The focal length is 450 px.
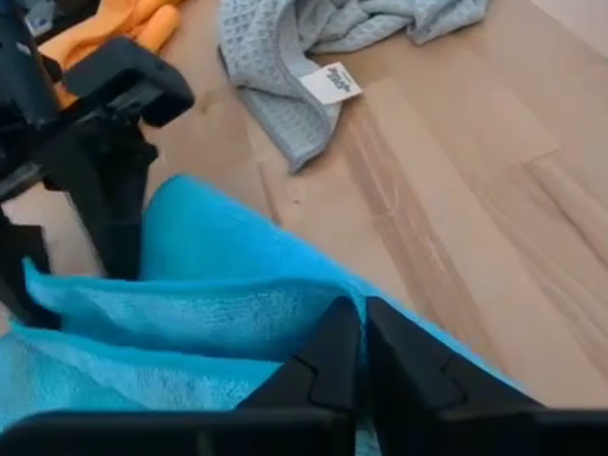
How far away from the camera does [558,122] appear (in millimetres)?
209

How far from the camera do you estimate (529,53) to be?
0.24 metres

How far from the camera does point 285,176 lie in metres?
0.25

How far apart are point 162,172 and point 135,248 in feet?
0.30

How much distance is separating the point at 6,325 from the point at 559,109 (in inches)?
12.66

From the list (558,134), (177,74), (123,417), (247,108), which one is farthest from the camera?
(247,108)

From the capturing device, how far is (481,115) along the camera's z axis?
8.99 inches

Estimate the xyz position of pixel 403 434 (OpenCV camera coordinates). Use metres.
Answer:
(0.016, 0.033, 0.070)

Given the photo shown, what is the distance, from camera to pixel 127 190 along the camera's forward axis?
0.742 feet

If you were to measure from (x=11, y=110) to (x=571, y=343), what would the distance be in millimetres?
240

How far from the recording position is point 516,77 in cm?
23.5

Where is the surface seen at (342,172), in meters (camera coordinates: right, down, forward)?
(0.020, -0.029, 0.239)

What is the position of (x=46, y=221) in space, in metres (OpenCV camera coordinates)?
(-0.175, -0.005, 0.311)

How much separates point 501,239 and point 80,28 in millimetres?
394

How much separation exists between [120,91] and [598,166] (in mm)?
210

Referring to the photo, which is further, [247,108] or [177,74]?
[247,108]

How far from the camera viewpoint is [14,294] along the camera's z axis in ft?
0.72

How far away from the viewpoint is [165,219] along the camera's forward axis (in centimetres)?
21.7

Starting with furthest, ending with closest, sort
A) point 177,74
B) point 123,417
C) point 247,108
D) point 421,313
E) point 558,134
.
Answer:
point 247,108 > point 177,74 > point 558,134 > point 421,313 > point 123,417

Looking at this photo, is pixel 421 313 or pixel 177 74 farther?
pixel 177 74

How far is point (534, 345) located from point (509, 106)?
125mm

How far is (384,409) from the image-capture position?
0.268 feet

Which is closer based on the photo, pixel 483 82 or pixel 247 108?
pixel 483 82
